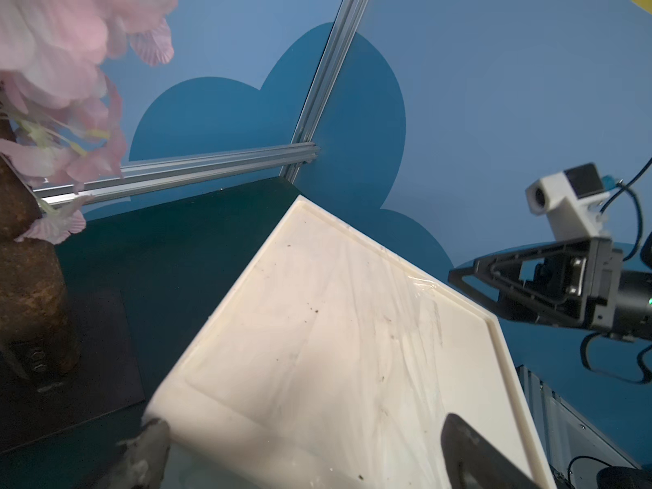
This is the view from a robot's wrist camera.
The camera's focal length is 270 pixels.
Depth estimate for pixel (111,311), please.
29.7 centimeters
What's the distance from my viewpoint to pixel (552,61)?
46.7 centimeters
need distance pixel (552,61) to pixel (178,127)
58.8 centimeters
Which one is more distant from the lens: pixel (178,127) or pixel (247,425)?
pixel (178,127)
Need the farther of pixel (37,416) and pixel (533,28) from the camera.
pixel (533,28)
